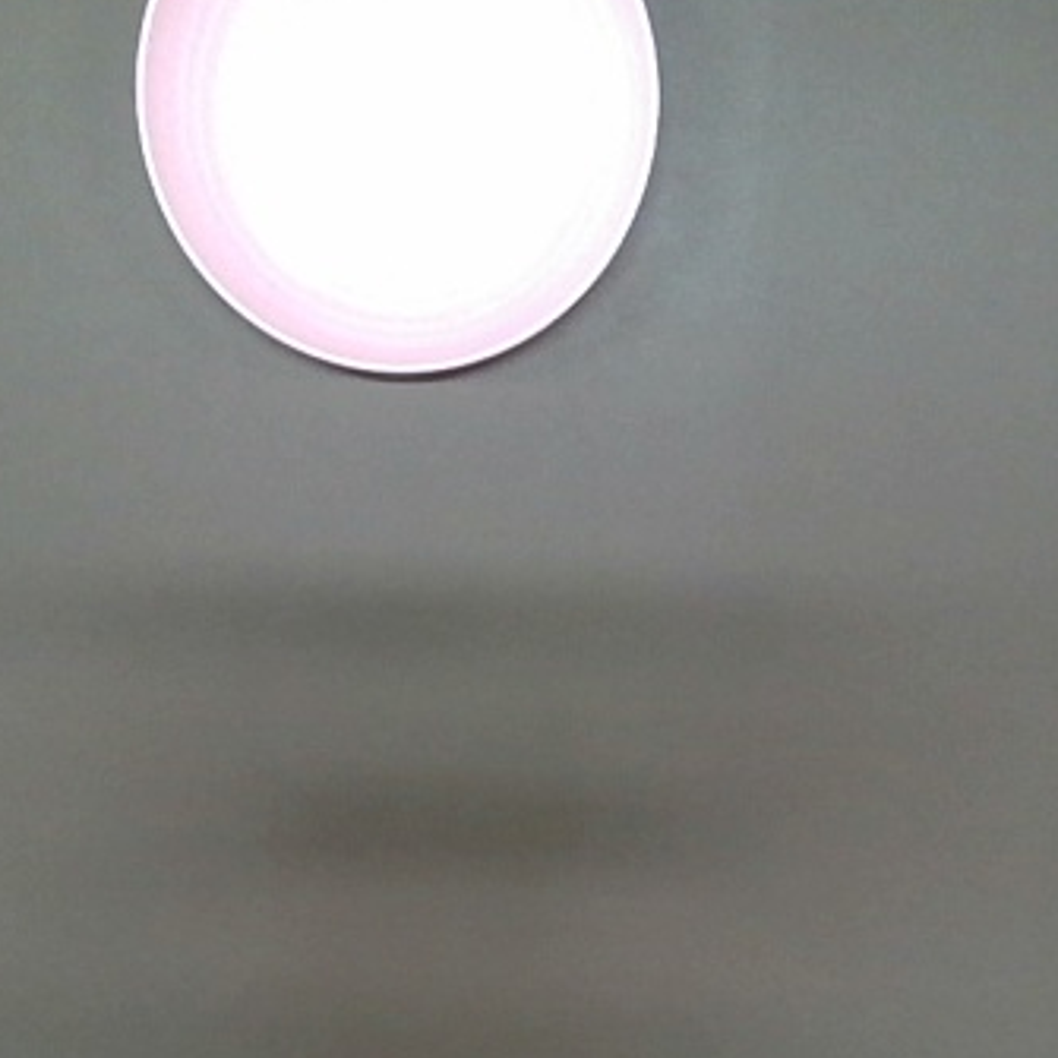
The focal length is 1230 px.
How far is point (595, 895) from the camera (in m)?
0.566
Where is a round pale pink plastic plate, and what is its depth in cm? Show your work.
Position in the image: (402, 93)
Endpoints: (143, 137), (655, 137)
Apparent size = 655 - 143 = 512 px
True size ~ 19.5 cm
Distance = focal length * true size / apparent size = 1230 * 19.5 / 512 = 46.8 cm
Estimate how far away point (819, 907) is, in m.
0.566
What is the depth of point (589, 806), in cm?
55.5
